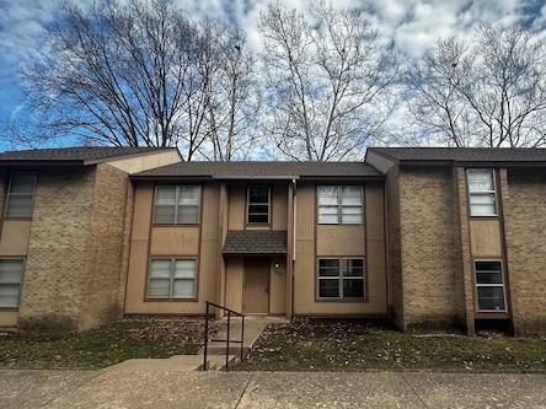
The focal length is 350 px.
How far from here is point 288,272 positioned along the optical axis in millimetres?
12260

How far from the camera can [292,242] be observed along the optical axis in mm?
12289

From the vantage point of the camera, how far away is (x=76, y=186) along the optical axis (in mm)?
11756

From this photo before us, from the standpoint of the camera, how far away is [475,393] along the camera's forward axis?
4.99m

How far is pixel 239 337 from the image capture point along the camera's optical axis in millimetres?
9250

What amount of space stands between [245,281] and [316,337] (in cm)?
414

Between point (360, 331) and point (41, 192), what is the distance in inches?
427

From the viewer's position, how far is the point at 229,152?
82.2 ft

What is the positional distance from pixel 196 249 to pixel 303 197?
4328 mm

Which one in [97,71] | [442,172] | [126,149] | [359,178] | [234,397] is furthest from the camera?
[97,71]

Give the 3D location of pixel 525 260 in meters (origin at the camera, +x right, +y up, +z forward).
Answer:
(7.77, -1.75, 9.71)

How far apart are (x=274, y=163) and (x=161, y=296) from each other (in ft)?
24.5

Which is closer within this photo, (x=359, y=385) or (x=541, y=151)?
(x=359, y=385)

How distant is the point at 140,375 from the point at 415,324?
7.30 metres

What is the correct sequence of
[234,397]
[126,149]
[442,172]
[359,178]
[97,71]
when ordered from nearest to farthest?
[234,397]
[442,172]
[359,178]
[126,149]
[97,71]

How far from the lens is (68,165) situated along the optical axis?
1179cm

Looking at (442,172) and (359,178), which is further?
(359,178)

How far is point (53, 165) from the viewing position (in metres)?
11.9

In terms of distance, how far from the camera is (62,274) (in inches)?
441

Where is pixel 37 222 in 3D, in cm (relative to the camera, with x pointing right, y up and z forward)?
(-715, -58, 1172)

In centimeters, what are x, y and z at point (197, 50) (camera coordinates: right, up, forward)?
(-503, 1060, 2476)

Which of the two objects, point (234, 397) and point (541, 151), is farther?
point (541, 151)

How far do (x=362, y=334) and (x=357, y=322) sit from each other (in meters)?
1.76
